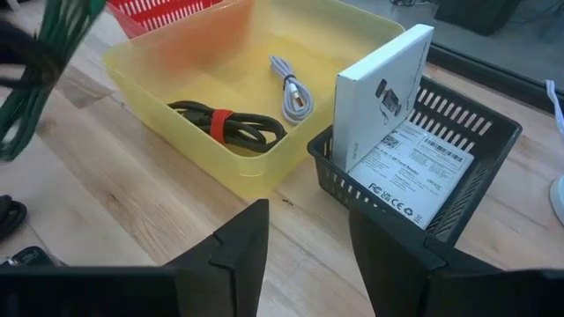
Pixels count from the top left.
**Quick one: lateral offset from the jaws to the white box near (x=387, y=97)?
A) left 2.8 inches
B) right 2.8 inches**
B) right 2.8 inches

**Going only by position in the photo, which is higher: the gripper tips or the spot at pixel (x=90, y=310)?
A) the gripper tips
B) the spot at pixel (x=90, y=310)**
A) the gripper tips

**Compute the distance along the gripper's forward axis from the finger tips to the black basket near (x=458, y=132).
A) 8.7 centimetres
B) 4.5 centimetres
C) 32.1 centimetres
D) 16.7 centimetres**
D) 16.7 centimetres

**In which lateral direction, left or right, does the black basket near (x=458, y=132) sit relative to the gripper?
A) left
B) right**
B) right

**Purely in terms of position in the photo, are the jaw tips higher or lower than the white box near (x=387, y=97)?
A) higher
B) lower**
B) lower

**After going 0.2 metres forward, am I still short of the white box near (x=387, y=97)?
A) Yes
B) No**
B) No

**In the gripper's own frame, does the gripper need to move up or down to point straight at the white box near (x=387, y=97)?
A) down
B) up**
B) up

